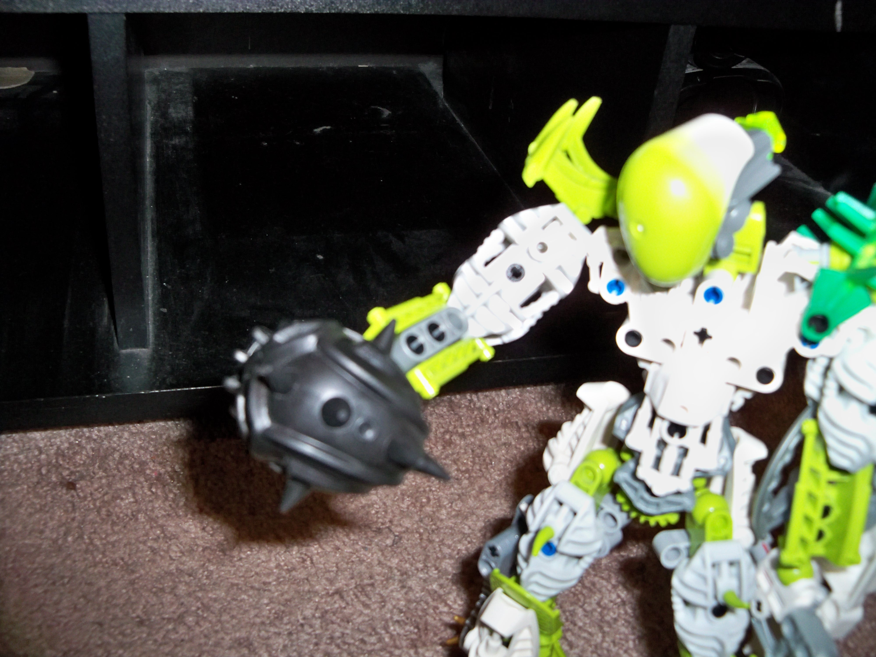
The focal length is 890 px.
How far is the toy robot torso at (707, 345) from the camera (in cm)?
23.6
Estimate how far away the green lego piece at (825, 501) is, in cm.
24.6
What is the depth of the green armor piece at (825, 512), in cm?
24.6
